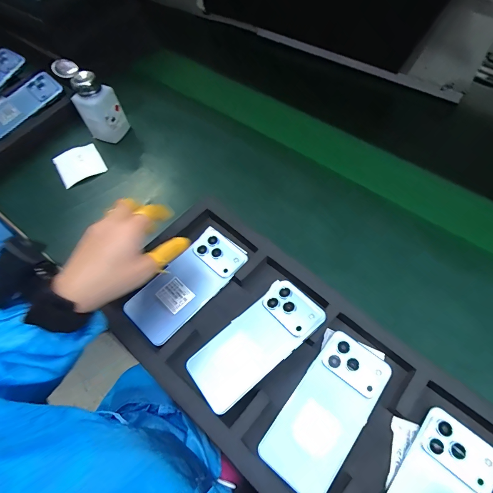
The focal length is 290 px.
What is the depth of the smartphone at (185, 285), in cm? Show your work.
Opposite edges: (139, 330), (234, 243)
Actual size across the view ≈ 17.5 cm
Size in the image = √((234 − 139)² + (330 − 243)²) = 129 px
Depth = focal length × actual size / size in the image = 290 × 17.5 / 129 = 39.3 cm
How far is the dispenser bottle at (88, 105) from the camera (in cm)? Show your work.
Opposite edges: (63, 59), (116, 144)
Actual size across the view ≈ 17.1 cm
Size in the image = √((116 − 63)² + (144 − 59)²) = 100 px
Depth = focal length × actual size / size in the image = 290 × 17.1 / 100 = 49.6 cm
